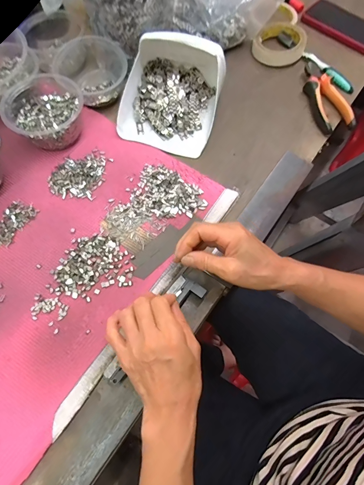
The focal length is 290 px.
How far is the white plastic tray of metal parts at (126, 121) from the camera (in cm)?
47.6
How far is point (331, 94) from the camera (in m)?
0.506
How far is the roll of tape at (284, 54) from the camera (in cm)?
56.6
